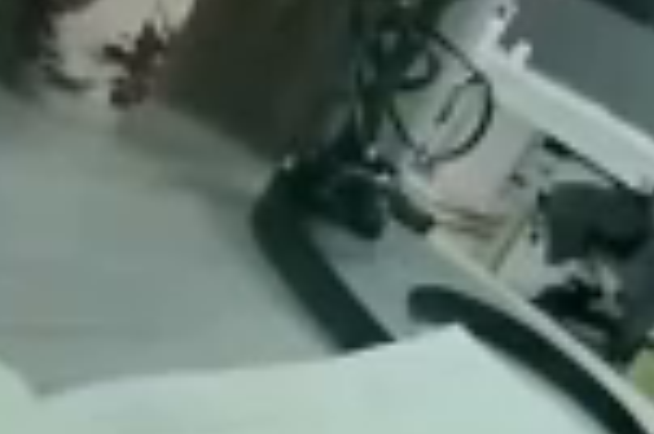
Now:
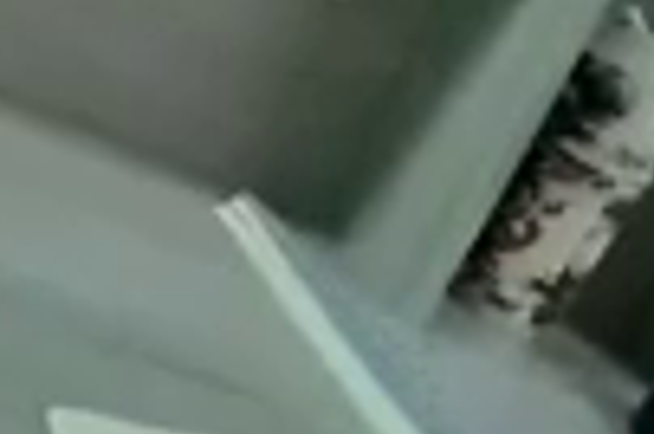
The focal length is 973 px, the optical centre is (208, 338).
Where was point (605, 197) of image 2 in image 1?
out of view
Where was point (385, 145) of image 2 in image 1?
out of view
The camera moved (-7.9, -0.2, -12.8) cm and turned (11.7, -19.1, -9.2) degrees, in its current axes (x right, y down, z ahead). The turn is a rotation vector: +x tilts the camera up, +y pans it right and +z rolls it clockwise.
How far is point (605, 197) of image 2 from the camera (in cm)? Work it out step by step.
In image 1: out of view, so can't triangulate
Depth by eye: about 52.1 cm
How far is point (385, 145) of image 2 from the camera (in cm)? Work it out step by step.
In image 1: out of view, so can't triangulate
Depth by eye: about 55.1 cm
